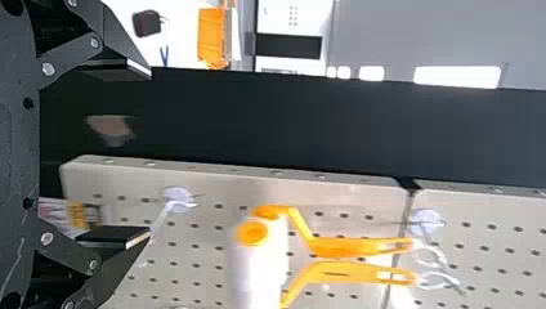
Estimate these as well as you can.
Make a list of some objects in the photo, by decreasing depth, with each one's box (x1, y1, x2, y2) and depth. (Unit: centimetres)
orange box: [198, 8, 229, 70]; 169.9 cm
white perforated metal panel: [61, 156, 408, 309]; 35.0 cm
white perforated metal panel: [388, 182, 546, 309]; 32.0 cm
white bottle: [229, 216, 288, 309]; 20.2 cm

